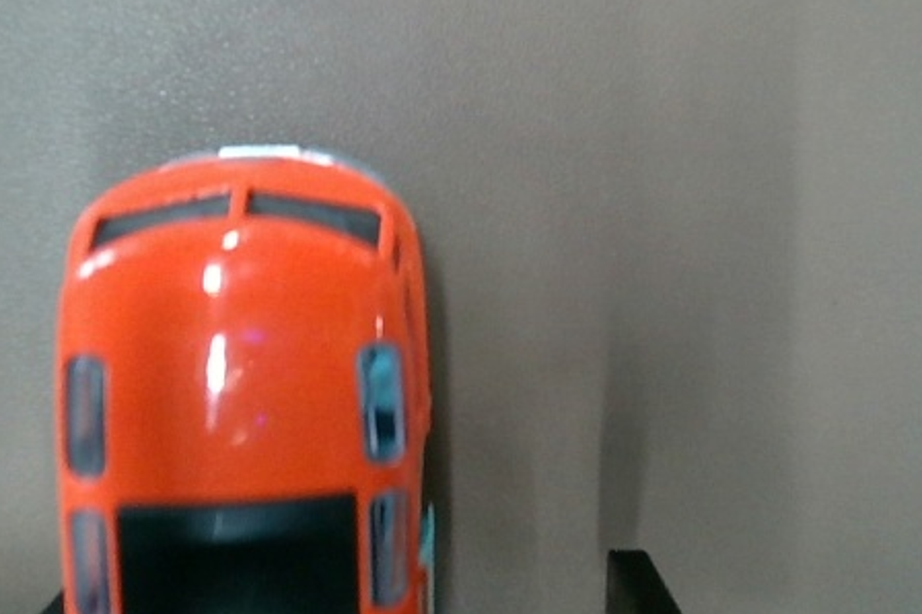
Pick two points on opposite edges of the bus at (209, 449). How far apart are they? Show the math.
Real size ~ 5.2 cm
Endpoints: (58, 449), (424, 449)
Size in pixels = 424 - 58 = 366 px
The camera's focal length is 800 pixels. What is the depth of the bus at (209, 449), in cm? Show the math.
Distance = focal length * real size / size in pixels = 800 * 5.2 / 366 = 11.4 cm
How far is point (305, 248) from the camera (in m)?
0.110
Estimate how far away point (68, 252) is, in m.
0.132
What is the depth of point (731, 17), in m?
0.145
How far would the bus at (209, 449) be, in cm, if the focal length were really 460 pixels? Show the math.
Distance = focal length * real size / size in pixels = 460 * 5.2 / 366 = 6.5 cm
